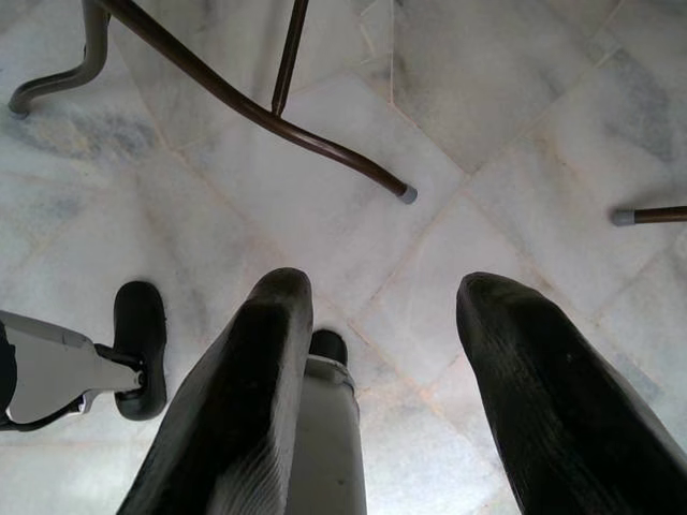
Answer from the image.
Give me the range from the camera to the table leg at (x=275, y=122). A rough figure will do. approximately 543 millimeters
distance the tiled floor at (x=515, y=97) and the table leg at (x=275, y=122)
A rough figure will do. approximately 401 millimeters
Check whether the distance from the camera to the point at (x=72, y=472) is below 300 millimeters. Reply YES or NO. NO
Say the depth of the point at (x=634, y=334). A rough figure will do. approximately 654 millimeters
